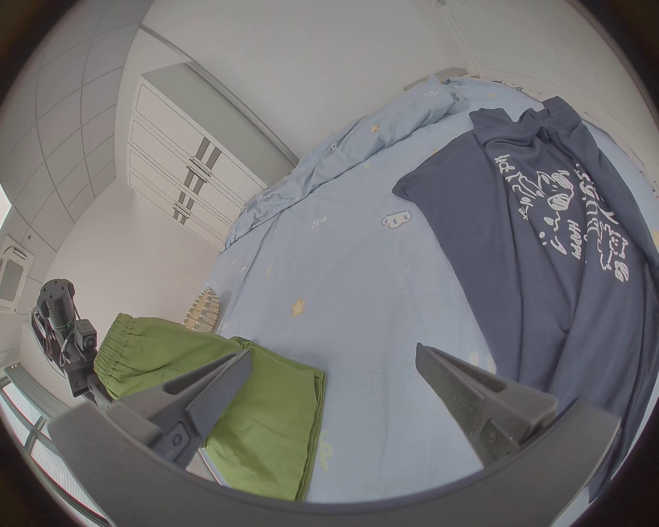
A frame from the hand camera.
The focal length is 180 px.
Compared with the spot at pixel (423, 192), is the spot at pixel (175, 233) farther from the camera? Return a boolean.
True

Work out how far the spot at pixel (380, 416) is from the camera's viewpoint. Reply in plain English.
Looks like 5.8 inches.

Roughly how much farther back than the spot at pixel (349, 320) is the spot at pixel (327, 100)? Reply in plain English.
Estimated 33.5 inches.

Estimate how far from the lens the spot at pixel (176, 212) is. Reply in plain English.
Maybe 70.3 inches.

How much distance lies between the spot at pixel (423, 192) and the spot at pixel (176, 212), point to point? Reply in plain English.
That's roughly 103.5 inches.

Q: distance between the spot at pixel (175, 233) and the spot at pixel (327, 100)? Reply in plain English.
Around 97.0 inches.

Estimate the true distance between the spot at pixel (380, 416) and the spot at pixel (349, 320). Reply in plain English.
Roughly 5.0 inches in a straight line.

